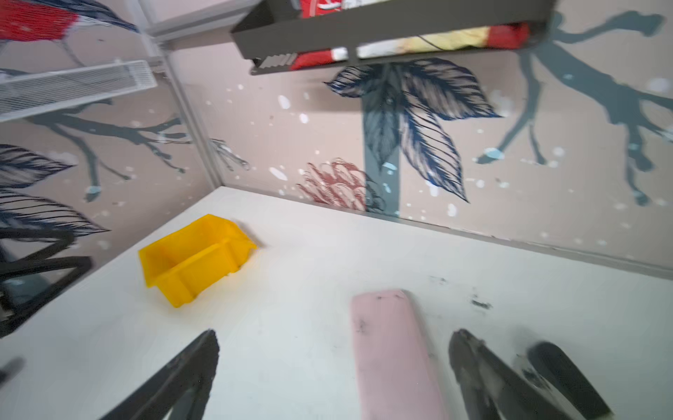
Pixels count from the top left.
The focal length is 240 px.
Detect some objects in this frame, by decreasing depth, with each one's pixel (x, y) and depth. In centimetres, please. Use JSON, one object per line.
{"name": "yellow plastic bin", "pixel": [183, 263], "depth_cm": 41.1}
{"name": "dark gray shelf tray", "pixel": [270, 36], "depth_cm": 32.2}
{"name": "pink rectangular block", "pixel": [397, 379], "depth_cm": 27.6}

